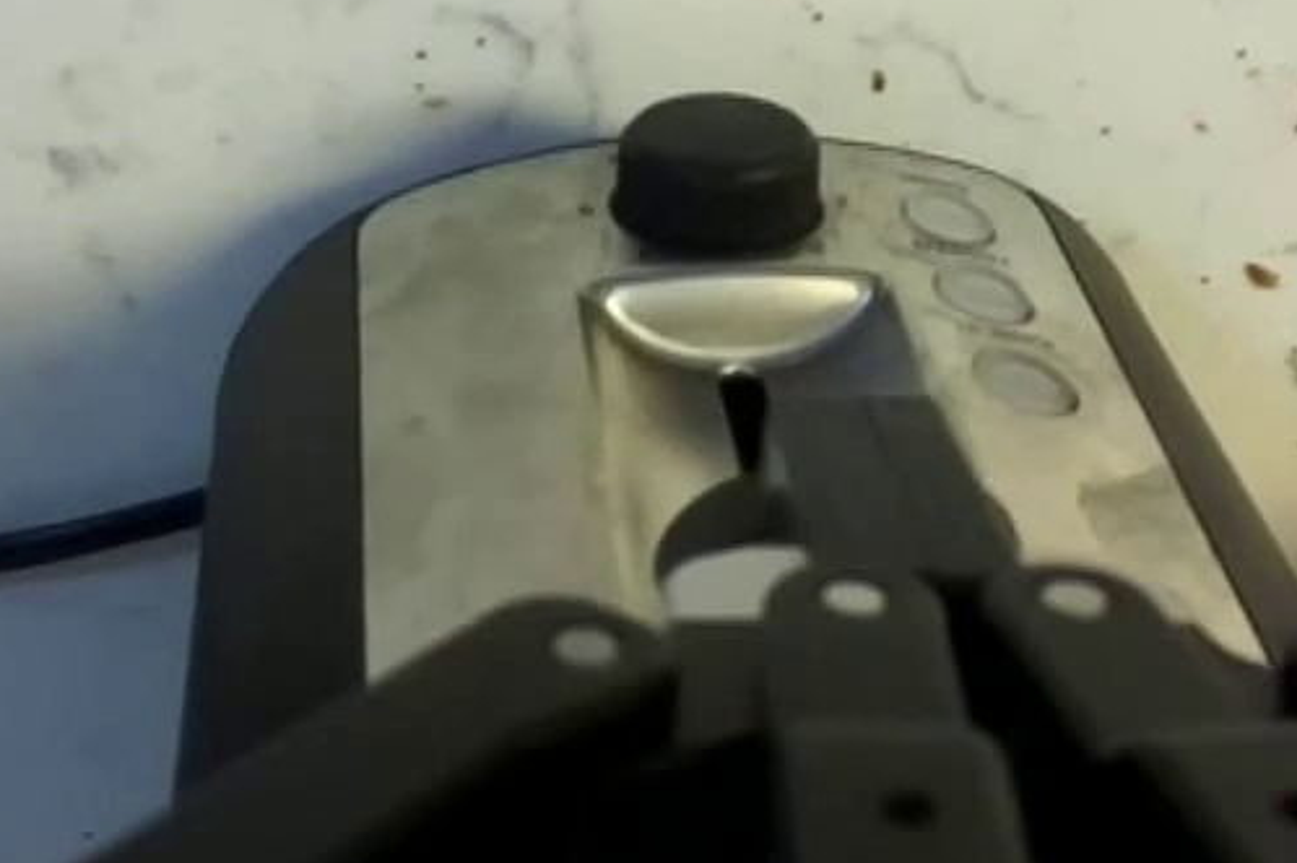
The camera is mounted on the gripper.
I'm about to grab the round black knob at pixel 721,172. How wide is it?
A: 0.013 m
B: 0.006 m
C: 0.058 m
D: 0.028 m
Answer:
D
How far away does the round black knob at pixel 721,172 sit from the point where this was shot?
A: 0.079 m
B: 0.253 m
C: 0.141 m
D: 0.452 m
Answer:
B
